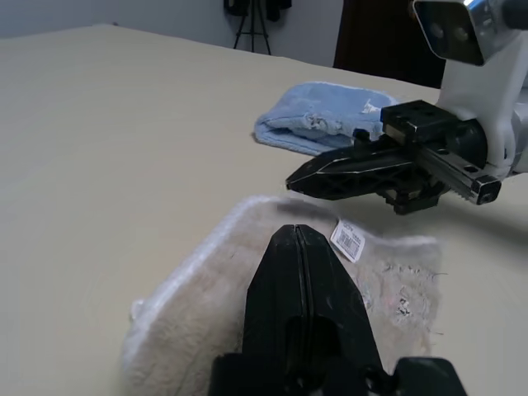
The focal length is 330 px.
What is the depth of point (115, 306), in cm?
21.4
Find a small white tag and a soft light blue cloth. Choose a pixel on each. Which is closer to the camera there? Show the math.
Small white tag: pixel (347, 238), depth ≈ 26.2 cm
Soft light blue cloth: pixel (314, 120), depth ≈ 37.0 cm
Depths: 26.2 < 37.0
Closer to the camera: small white tag
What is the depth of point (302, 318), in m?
0.07
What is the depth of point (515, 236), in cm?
28.7
